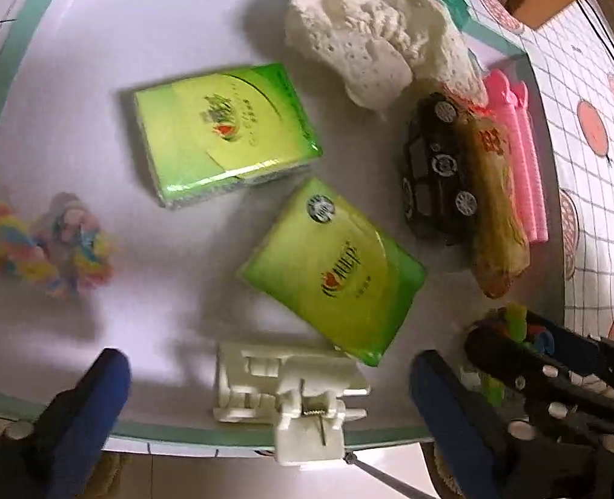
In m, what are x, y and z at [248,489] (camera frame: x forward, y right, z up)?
(0.538, -0.090, -0.413)

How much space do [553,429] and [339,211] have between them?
0.375 feet

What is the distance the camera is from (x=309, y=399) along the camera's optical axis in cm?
10.8

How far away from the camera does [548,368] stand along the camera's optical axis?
123mm

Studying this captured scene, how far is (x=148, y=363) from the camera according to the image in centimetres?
13.2

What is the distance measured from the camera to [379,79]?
14.6cm

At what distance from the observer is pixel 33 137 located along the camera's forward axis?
127mm

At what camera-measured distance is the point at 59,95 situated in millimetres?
133

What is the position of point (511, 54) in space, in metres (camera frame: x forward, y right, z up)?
(0.211, 0.151, 0.137)

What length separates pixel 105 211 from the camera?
0.442 feet

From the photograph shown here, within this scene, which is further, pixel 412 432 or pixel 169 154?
pixel 412 432

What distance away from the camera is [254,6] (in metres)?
0.17

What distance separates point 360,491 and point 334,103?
69.2 cm

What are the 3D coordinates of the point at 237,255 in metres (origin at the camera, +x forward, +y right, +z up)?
(0.150, -0.028, -0.002)

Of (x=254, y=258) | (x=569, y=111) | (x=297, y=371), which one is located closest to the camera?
(x=297, y=371)

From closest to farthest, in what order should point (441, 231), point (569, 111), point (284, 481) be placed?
point (441, 231)
point (569, 111)
point (284, 481)

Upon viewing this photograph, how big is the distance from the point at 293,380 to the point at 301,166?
0.09 meters

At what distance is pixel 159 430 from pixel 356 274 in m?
0.09

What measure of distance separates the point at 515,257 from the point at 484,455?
11.8 cm

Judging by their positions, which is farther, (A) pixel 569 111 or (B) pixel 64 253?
(A) pixel 569 111

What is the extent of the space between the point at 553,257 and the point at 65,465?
24.0 centimetres

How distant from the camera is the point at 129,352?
0.428 feet

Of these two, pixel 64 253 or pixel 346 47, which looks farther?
pixel 346 47
